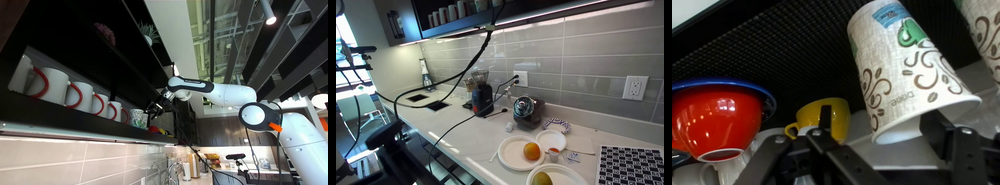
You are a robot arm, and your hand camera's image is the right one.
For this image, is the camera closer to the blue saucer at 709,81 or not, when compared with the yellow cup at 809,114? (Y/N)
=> Y
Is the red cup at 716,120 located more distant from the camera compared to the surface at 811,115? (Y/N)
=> N
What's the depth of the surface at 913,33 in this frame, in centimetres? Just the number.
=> 17.7
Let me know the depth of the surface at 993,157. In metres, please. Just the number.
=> 0.114
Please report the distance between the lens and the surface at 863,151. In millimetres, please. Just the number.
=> 423
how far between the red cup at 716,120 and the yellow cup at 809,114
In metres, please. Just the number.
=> 0.156
